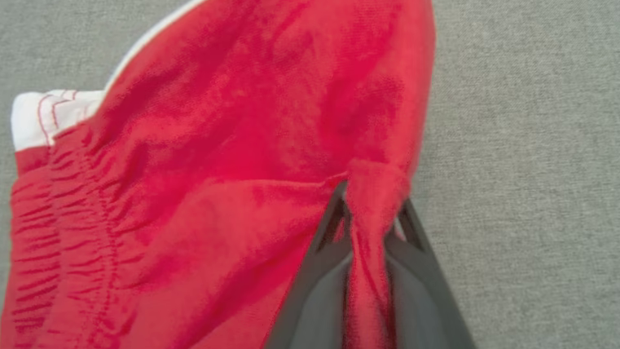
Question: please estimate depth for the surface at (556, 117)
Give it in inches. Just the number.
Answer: 6.4

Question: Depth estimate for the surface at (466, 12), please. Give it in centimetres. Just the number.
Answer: 18.6

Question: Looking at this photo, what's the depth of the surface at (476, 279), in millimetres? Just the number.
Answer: 145

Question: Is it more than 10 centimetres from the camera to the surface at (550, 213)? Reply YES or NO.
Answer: YES

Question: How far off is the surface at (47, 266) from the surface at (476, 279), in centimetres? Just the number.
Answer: 15.5

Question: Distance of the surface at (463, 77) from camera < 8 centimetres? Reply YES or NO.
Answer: NO

